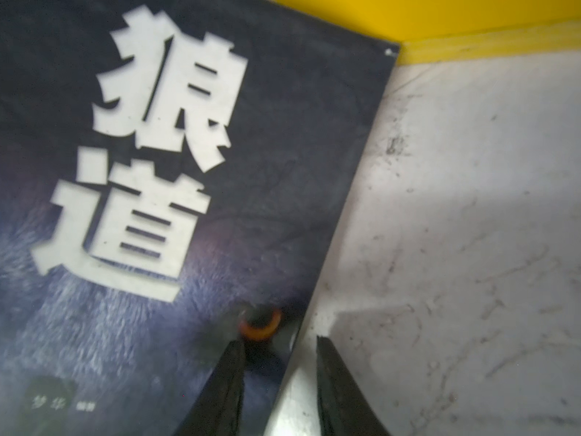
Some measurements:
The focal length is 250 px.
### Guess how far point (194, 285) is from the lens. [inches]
3.7 inches

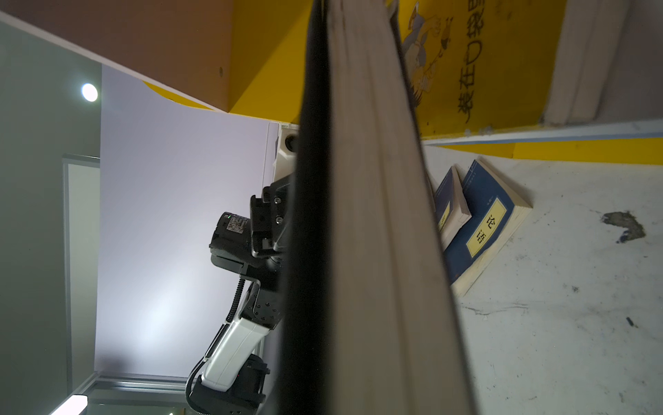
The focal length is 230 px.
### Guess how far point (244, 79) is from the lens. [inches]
11.1 inches

